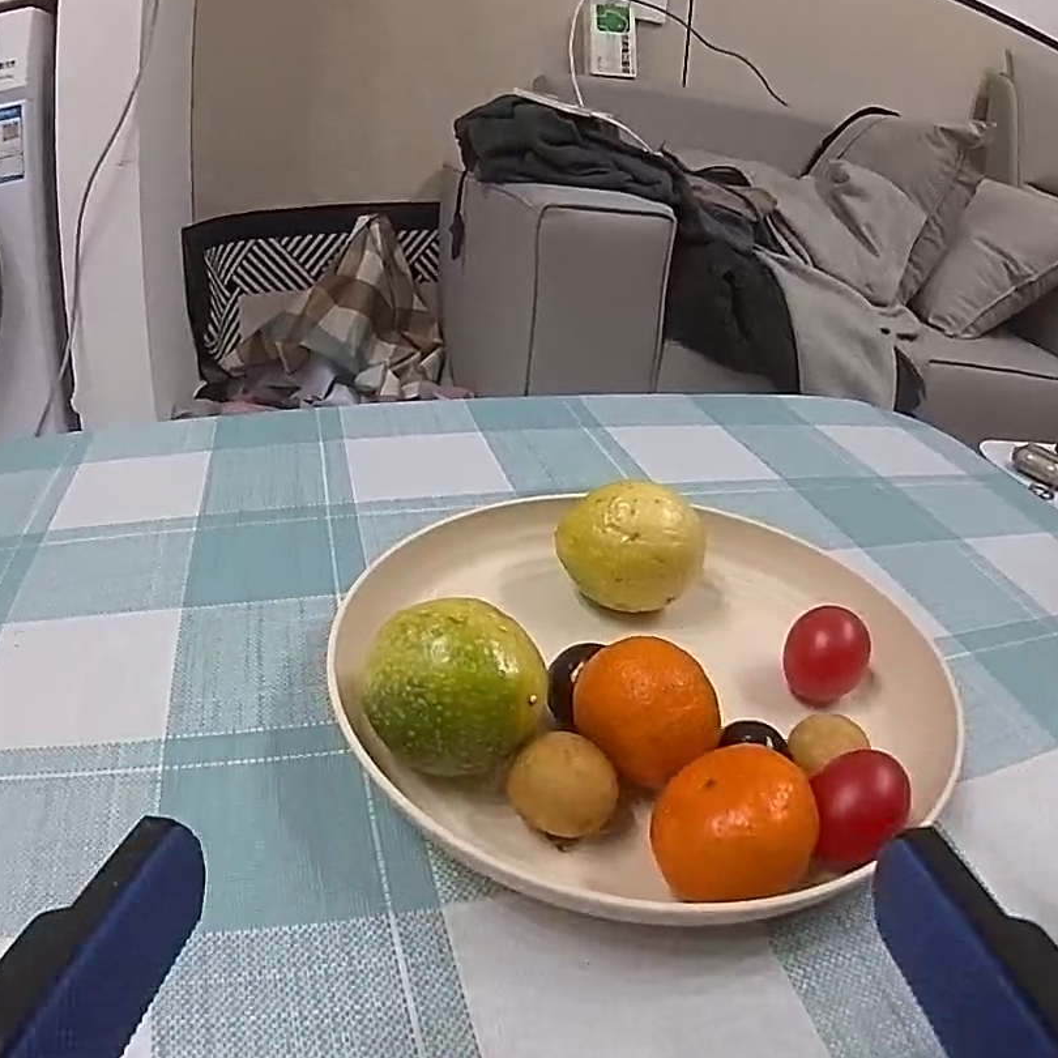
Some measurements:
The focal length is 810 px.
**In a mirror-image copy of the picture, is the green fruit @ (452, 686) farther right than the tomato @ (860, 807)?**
Yes.

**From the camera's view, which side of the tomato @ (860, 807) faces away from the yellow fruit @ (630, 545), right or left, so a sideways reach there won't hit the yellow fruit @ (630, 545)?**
Right.

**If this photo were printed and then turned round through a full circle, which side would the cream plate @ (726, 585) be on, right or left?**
Right.

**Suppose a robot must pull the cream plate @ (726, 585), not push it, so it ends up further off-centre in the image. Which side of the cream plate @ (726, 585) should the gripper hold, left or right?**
Right.

